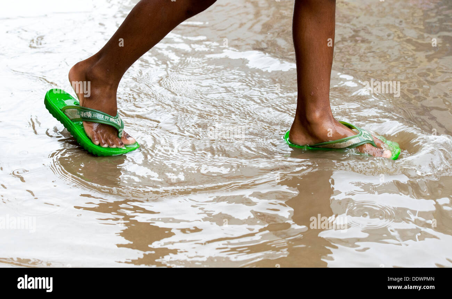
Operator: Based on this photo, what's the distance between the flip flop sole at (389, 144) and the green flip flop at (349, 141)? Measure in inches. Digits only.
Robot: 3.6
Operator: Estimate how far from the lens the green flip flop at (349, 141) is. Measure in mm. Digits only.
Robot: 1298
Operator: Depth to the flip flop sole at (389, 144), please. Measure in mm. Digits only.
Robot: 1325
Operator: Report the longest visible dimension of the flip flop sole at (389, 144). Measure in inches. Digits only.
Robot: 9.4
